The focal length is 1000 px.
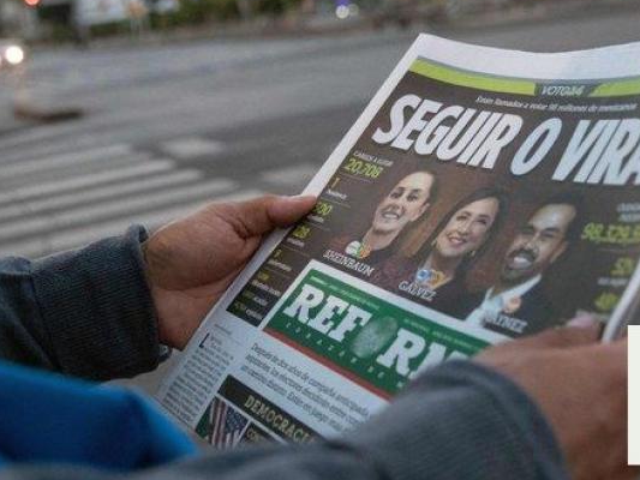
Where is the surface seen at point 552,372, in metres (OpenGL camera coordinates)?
(0.20, -0.11, -0.84)

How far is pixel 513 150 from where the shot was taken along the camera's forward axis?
44.8 inches

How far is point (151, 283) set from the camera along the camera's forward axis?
55.5 inches

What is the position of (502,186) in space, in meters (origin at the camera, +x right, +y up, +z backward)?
(0.20, 0.06, -1.11)

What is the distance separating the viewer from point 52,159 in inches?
411

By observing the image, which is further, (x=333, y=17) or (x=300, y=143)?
(x=333, y=17)

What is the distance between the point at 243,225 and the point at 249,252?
42 mm

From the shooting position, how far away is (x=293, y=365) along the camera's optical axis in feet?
3.78

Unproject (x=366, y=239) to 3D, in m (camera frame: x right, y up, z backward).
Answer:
(0.06, 0.00, -1.21)

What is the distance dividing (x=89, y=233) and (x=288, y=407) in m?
5.77

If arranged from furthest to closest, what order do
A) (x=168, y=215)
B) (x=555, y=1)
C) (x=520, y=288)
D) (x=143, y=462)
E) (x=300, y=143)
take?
(x=555, y=1) > (x=300, y=143) > (x=168, y=215) > (x=520, y=288) > (x=143, y=462)

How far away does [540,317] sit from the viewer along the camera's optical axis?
3.15ft

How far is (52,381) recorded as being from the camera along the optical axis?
30.8 inches

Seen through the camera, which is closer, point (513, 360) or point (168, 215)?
point (513, 360)

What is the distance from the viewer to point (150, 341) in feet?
4.47

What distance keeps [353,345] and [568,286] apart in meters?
0.26

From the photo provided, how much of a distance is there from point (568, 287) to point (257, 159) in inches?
301

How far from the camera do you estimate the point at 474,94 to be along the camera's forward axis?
1246 mm

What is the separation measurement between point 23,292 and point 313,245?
40 cm

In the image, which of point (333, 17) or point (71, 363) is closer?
point (71, 363)

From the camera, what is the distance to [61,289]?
4.39 feet

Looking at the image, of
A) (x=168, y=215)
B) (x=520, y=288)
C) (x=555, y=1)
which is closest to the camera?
(x=520, y=288)

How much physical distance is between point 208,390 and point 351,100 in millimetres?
10445
